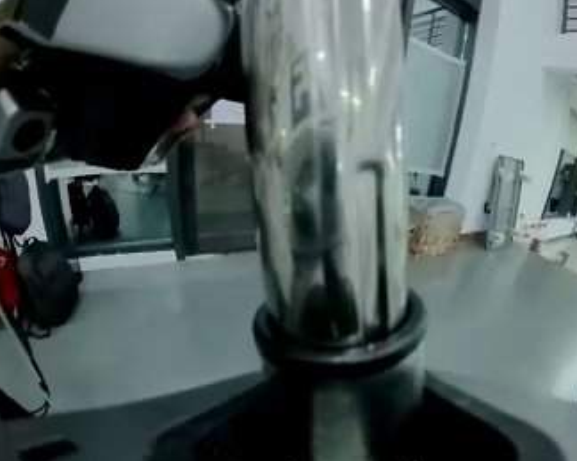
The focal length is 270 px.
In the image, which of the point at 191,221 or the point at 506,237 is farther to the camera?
the point at 506,237

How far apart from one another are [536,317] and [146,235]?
305.1 cm

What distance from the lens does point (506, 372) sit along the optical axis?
100.8 cm

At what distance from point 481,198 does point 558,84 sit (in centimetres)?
231.2

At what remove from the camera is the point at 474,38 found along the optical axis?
2043 millimetres

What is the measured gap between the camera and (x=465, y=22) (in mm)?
2074

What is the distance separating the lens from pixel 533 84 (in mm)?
2172

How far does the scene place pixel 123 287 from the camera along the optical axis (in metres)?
1.652

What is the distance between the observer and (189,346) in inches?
49.46

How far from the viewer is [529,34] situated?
1876mm

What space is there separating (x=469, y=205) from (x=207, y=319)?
109.83 inches

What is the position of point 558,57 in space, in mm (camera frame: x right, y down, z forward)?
(3114, -2210, 1898)

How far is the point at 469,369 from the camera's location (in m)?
1.072

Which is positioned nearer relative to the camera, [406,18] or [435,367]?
[435,367]

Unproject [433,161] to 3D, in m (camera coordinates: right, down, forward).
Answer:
(1.537, -0.774, 2.571)

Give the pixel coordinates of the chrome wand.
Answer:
(323,91)

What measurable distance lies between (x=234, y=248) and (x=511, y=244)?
3459 mm

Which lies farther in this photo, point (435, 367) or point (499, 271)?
point (499, 271)
